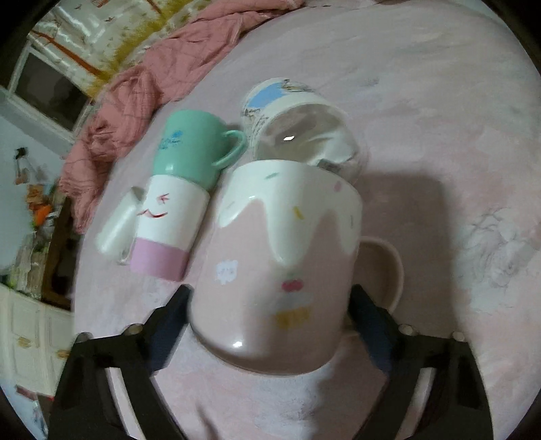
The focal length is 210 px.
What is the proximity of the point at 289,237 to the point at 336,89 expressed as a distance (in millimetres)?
215

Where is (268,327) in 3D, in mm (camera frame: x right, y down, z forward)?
(-1, 35, 68)

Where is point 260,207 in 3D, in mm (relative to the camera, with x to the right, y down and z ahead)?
(-3, -8, 77)

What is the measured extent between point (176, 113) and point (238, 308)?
23.4 centimetres

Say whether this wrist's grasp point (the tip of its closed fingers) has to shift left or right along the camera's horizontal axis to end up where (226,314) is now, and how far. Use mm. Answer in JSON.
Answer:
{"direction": "left", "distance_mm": 17}

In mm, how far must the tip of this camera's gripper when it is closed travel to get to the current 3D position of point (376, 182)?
103

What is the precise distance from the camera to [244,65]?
0.377m

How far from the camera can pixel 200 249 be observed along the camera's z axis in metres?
0.212

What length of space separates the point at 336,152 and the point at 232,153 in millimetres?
140

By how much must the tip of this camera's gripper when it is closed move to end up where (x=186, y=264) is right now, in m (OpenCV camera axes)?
(-0.093, 0.003, 0.084)

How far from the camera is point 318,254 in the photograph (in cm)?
7.5

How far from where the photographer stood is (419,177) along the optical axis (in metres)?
0.116

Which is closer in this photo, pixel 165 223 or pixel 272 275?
pixel 272 275

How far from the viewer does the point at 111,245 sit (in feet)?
0.805

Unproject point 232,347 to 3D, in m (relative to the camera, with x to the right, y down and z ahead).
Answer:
(-0.014, 0.044, 0.068)

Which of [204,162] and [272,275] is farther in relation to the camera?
[204,162]

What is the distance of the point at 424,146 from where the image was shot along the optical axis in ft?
0.389

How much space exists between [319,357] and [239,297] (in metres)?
0.042

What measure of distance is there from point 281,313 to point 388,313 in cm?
5.0

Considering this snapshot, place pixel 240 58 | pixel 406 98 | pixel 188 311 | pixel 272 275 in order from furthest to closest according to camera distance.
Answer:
1. pixel 240 58
2. pixel 406 98
3. pixel 188 311
4. pixel 272 275

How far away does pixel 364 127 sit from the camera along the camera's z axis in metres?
0.155

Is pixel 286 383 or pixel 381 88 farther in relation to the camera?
pixel 381 88

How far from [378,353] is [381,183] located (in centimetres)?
11.2

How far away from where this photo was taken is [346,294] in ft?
0.282

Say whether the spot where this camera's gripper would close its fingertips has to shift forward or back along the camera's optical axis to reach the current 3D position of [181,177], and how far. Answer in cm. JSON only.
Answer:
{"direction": "forward", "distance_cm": 6.5}

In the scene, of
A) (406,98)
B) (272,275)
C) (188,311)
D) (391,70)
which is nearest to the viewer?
(272,275)

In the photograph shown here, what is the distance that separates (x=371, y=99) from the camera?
0.162m
